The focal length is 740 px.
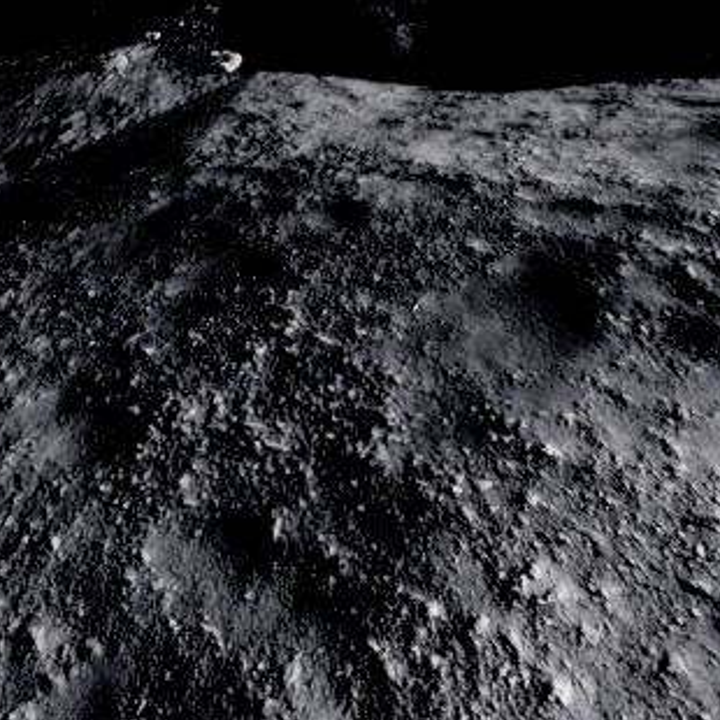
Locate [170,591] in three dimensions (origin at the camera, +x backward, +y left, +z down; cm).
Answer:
(-362, 91, 106)

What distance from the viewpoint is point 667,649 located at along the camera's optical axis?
3.30m

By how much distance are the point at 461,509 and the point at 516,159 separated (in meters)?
5.09

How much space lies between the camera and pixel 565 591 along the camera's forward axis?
138 inches

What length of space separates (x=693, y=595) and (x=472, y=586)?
0.88m

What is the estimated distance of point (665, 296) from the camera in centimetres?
515

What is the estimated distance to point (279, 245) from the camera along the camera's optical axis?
6.63m

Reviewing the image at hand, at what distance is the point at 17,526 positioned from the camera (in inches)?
160

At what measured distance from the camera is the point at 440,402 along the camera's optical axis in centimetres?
452

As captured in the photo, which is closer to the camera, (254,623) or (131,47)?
(254,623)

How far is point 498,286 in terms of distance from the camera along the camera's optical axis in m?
5.50

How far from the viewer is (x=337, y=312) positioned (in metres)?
5.51

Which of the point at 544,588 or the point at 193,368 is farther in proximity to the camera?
the point at 193,368

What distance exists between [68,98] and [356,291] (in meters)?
11.5

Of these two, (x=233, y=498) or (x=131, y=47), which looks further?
(x=131, y=47)

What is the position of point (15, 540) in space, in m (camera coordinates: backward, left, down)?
(-3.99, 1.87, 0.96)

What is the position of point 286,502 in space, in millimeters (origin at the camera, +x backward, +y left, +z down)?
(-3996, 402, 713)

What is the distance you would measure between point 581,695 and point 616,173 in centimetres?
522

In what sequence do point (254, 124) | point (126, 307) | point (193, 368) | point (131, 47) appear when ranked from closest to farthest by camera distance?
point (193, 368) → point (126, 307) → point (254, 124) → point (131, 47)

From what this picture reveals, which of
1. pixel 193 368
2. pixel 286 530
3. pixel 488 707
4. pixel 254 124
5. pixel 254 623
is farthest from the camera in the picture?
pixel 254 124

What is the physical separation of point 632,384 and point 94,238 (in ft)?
17.6

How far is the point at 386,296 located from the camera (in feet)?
18.4

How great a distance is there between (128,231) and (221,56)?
959cm
